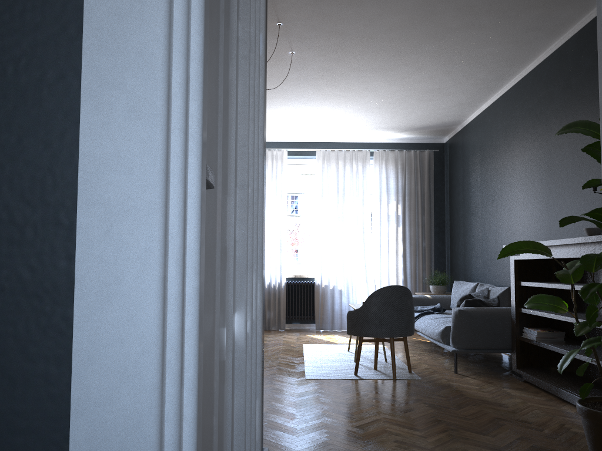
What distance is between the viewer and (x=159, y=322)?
463 mm

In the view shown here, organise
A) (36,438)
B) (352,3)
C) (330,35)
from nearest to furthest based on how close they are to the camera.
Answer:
(36,438)
(352,3)
(330,35)

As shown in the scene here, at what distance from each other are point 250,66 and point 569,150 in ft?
12.9

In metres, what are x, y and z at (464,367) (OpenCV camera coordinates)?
(1.59, 1.29, 5.05)

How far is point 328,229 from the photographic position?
26.3ft

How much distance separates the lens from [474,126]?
6.92 m

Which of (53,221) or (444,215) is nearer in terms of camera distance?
(53,221)

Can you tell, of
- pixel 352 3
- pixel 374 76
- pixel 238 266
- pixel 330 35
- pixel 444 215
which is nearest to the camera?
pixel 238 266

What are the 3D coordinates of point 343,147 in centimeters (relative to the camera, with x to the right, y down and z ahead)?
(67, -137, 828)

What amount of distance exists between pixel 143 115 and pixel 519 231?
557cm

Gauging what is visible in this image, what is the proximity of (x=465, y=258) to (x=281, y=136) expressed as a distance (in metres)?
3.32

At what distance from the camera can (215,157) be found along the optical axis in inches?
47.6

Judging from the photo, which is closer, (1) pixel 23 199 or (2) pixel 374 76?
(1) pixel 23 199

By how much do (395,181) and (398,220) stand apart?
24.0 inches

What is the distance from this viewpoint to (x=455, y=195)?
7.73 meters

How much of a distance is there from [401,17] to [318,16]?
68cm

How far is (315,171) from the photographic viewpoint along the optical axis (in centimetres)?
846

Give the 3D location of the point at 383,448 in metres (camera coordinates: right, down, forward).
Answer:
(0.44, 1.14, 2.77)

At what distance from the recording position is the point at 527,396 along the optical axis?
3928 millimetres

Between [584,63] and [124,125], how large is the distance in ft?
15.4

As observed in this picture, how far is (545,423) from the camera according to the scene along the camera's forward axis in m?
3.24

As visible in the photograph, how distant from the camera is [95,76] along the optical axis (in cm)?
47

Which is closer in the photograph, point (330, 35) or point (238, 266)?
point (238, 266)
